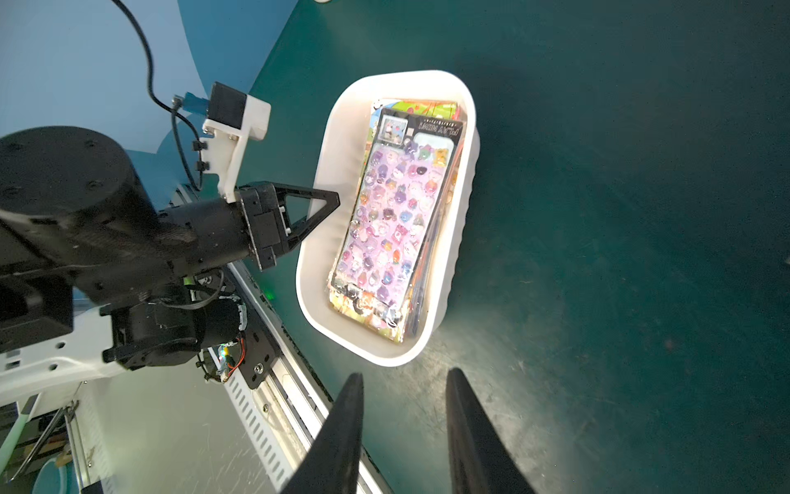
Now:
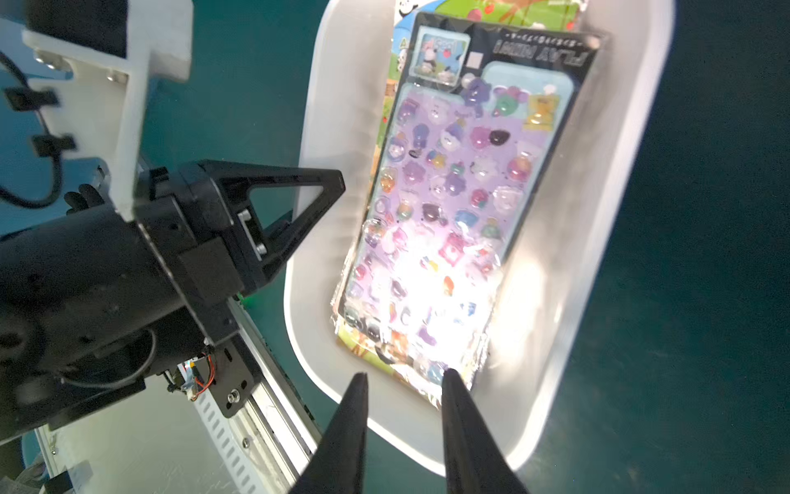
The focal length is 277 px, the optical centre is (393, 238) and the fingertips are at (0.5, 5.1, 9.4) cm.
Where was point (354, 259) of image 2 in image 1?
[343, 244]
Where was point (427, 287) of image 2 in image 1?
[384, 259]
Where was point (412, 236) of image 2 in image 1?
[377, 229]
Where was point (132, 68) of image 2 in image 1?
[241, 134]
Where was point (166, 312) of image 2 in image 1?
[237, 255]
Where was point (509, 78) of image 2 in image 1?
[426, 140]
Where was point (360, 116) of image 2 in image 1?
[351, 161]
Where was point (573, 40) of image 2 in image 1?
[452, 123]
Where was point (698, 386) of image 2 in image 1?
[547, 297]
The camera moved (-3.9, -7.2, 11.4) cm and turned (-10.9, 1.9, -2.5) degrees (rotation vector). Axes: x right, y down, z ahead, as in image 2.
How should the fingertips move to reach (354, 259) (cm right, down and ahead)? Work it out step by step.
In image 1: (343, 244)
Lens distortion: small
Without the rotation = (343, 244) rotated by (10.9, -1.9, 2.5) degrees = (334, 188)
Parallax in y = 188 − 259 = -71 px
Pixels from centre = 188 − 238 = -50 px
Depth = (focal length × move down − pixels from centre × move ahead) ÷ parallax = (277 × (-7.2) − (-50) × 11.4) ÷ (-71) = (-1994.4 − (-570)) ÷ (-71) = -1424.4 ÷ (-71) = 20.1 cm
Right of the camera = (x − centre x) × depth ÷ focal length = (354 − 393) × 20.1 ÷ 277 = -2.8 cm
Down from the camera = (y − centre y) × depth ÷ focal length = (259 − 238) × 20.1 ÷ 277 = 1.5 cm
Offset = (right, down, depth) − fingertips = (-2.8, 1.5, 20.1) − (0.5, 5.1, 9.4) = (-3.3, -3.6, 10.7) cm
Would the fingertips close on that exact spot? no
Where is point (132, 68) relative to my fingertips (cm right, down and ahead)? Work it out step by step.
In image 1: (241, 134)
Lens distortion: small
Without the rotation = (241, 134) rotated by (10.9, -1.9, 2.5) degrees = (219, 58)
Parallax in x = 219 − 132 = 87 px
Pixels from centre = 219 − 393 = -174 px
Depth = (focal length × move right − pixels from centre × move ahead) ÷ parallax = (277 × (-3.9) − (-174) × 11.4) ÷ 87 = (-1080.3 − (-1983.6)) ÷ 87 = 903.3 ÷ 87 = 10.4 cm
Right of the camera ≈ -9.9 cm
Down from the camera ≈ -6.0 cm
Offset = (right, down, depth) − fingertips = (-9.9, -6.0, 10.4) − (0.5, 5.1, 9.4) = (-10.4, -11.1, 1.0) cm
Would the fingertips close on that exact spot? no
